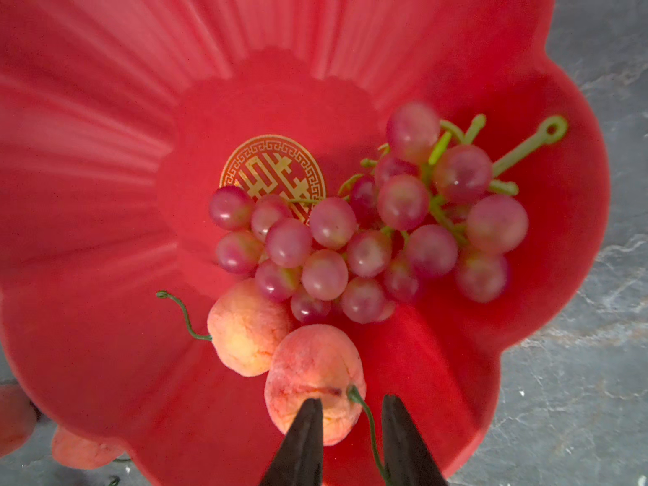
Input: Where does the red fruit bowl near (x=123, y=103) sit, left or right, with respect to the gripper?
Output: Left
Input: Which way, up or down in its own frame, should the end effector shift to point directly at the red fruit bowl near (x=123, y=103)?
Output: Up
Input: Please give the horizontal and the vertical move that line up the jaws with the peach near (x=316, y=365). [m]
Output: 0.011 m left and 0.006 m up
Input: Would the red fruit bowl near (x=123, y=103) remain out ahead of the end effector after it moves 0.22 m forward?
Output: No
